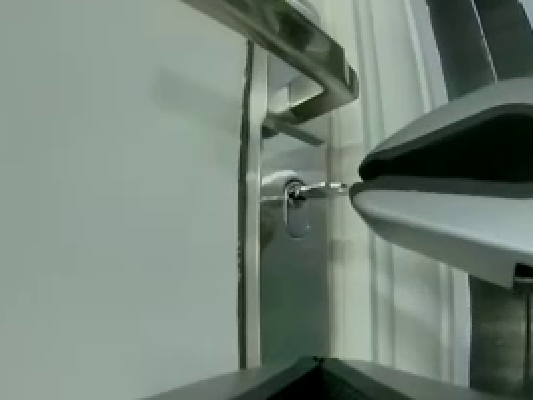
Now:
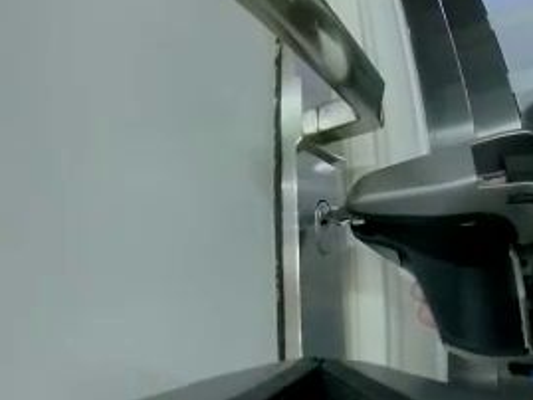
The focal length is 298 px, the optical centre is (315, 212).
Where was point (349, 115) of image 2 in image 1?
[317, 88]
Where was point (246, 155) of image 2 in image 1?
[207, 137]
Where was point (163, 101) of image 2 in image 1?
[116, 91]
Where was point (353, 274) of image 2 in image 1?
[329, 258]
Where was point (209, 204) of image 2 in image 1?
[161, 185]
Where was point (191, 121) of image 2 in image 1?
[145, 108]
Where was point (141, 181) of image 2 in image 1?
[91, 163]
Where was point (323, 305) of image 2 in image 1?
[294, 291]
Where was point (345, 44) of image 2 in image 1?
[283, 14]
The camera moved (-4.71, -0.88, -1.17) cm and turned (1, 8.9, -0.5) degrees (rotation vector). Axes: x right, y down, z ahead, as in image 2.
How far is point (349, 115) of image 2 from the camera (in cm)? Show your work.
Same point in image 1: (317, 88)
Lens distortion: small
With the camera's turn undone = (317, 88) rotated by (-1, -8.9, 0.5) degrees = (272, 93)
Shift in x = 272 - 349 = -77 px
Pixels from centre = 272 - 315 = -43 px
Depth = (focal length · move right - pixels from centre · move ahead) / shift = (298 · (-4.71) - (-43) · (-1.17)) / (-77) = (-1403.58 - 50.31) / (-77) = -1453.89 / (-77) = 18.9 cm
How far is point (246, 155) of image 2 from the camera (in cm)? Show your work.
Same point in image 1: (207, 137)
Lens distortion: small
With the camera's turn undone = (207, 137) rotated by (-1, -8.9, 0.5) degrees = (152, 136)
Shift in x = 152 - 246 = -94 px
Pixels from centre = 152 - 315 = -163 px
Depth = (focal length · move right - pixels from centre · move ahead) / shift = (298 · (-4.71) - (-163) · (-1.17)) / (-94) = (-1403.58 - 190.71) / (-94) = -1594.29 / (-94) = 17.0 cm
